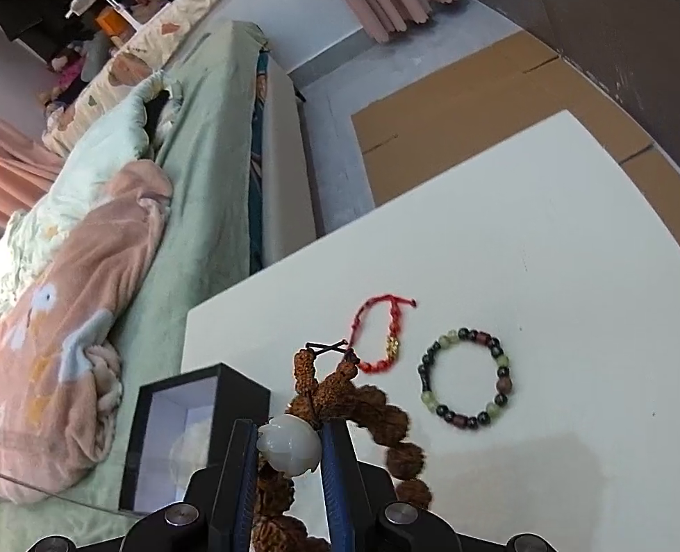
- How far is the white table at pixel column 591, row 471 away from the surface at column 301, row 46?
- 1773 millimeters
- For this image, determine the depth of the surface at column 244, row 385.
- 308 millimeters
- Looking at this photo, what's the depth of the surface at column 28, row 85?
- 1790 millimeters
- Could you estimate how far the surface at column 528, row 164 is from the camera?
- 309 millimeters
- What's the z-distance of the white table at pixel column 591, row 471 from the camera?
- 179 millimeters
